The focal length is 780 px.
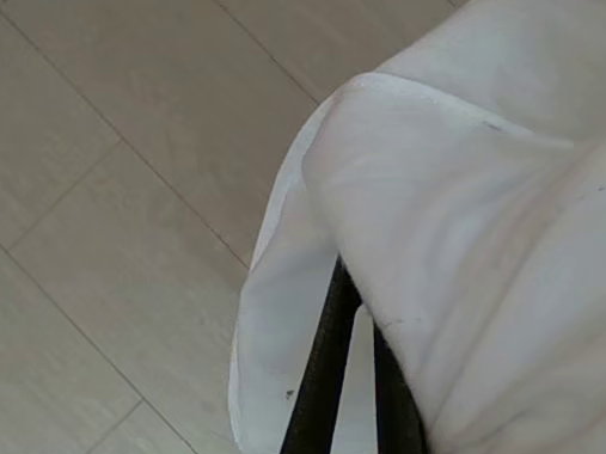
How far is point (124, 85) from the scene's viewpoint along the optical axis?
100.5cm

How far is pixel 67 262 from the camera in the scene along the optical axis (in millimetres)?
979

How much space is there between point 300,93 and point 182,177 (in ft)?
0.589

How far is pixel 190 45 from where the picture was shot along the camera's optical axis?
100.3cm

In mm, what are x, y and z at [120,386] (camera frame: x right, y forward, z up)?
(-221, 949, -195)

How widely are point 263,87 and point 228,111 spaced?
5.2 cm

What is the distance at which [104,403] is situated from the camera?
0.948 m

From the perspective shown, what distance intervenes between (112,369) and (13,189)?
261 millimetres

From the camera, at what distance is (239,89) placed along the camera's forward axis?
0.988 metres

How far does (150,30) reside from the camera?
101.1cm

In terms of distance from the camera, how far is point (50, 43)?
1.022 metres

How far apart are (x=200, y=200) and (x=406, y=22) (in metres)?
0.339

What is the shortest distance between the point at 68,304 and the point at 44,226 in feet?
0.337

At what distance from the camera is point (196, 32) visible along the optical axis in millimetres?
1005

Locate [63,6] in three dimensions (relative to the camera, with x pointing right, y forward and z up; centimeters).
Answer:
(-30.3, 102.7, 28.0)

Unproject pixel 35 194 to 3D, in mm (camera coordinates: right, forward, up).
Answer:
(-333, 996, 40)

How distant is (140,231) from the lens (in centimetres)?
97.5

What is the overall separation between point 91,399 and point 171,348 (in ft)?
0.381
